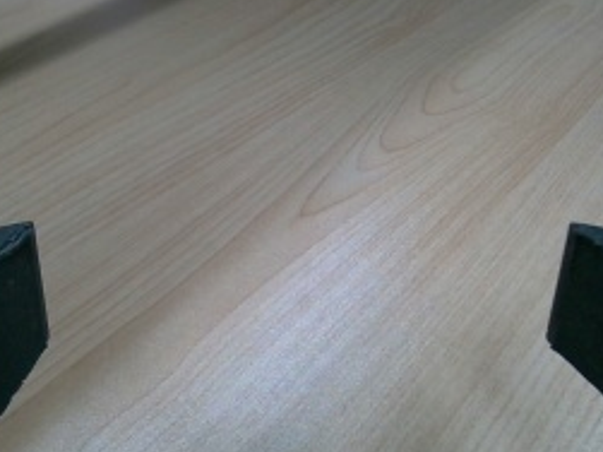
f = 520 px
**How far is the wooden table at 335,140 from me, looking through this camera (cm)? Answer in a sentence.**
Measured from the camera, the wooden table at 335,140 is 20.5 cm away.

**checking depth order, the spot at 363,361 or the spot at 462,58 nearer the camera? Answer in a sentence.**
Looking at the spot at 363,361 and the spot at 462,58, the camera sits closer to the spot at 363,361.

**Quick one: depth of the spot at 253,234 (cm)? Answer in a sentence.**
The estimated depth of the spot at 253,234 from the camera is 17.1 cm.

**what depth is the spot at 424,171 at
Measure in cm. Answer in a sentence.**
The camera is separated from the spot at 424,171 by 19.0 cm.

